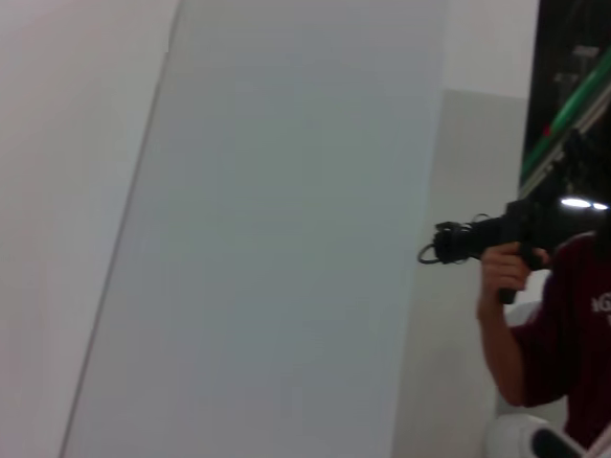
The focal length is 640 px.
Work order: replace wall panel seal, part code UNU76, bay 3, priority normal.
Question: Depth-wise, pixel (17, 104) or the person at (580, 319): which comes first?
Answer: pixel (17, 104)

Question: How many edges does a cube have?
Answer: Twelve edges

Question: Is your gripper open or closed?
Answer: Your gripper's fingers can't be seen in this photo, so it isn't possible to tell.

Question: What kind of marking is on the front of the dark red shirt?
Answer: Lettering

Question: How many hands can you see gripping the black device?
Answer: One hand can be seen gripping it.

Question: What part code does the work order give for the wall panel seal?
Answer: The part code is UNU76.

